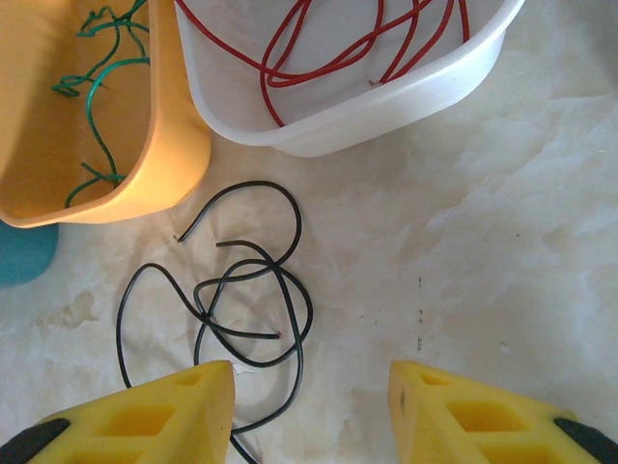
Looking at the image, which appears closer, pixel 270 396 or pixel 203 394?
pixel 203 394

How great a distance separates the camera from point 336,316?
219mm

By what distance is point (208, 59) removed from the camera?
0.208 metres

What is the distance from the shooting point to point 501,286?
18.6cm

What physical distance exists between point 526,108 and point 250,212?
0.549 feet

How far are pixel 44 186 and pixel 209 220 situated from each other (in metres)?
0.141

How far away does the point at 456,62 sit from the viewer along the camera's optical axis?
14.5cm

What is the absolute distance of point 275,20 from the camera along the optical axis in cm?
25.5

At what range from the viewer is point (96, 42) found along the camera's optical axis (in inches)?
12.95

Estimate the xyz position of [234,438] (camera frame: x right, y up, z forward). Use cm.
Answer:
(-4.7, -12.6, 23.6)

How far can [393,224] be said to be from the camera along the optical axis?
211 mm

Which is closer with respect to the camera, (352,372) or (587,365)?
(587,365)

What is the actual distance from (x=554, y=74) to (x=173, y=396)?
0.712ft

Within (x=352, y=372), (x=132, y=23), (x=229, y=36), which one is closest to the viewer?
(x=352, y=372)

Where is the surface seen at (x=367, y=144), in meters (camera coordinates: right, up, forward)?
(0.034, 0.054, 0.223)

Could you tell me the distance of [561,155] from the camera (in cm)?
18.1

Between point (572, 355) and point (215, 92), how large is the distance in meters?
0.217
